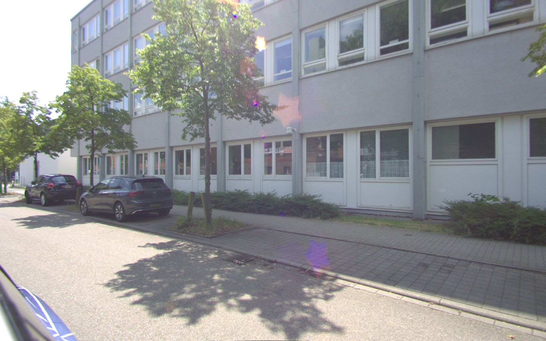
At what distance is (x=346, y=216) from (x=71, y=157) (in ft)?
106

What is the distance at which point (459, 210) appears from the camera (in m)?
7.01

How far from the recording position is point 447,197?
8.81 metres

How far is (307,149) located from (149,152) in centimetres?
1199

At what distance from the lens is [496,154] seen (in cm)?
817

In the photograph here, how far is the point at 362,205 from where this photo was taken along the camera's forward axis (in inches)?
408

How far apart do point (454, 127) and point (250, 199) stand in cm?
775

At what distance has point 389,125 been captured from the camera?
9.90 meters

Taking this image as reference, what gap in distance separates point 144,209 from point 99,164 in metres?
16.9

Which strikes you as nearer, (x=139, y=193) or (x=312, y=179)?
(x=139, y=193)

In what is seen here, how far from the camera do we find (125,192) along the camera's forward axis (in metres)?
8.97

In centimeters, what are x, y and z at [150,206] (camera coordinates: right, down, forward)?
(-382, 117, 915)

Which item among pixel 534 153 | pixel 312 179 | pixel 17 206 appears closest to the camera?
pixel 534 153

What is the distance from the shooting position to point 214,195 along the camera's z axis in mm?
12265

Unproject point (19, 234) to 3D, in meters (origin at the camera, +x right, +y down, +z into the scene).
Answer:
(-6.28, 1.60, 7.15)

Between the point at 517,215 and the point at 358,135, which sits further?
the point at 358,135

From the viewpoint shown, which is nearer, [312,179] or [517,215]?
[517,215]

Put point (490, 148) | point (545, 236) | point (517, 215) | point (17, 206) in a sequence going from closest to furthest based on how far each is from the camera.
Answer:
point (545, 236) < point (517, 215) < point (490, 148) < point (17, 206)

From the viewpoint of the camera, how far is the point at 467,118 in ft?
28.0

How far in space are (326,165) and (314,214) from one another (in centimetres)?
272

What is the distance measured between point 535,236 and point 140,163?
68.8ft

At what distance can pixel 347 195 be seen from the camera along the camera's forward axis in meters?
10.7

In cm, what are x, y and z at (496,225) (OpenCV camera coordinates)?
(492, 118, 611)
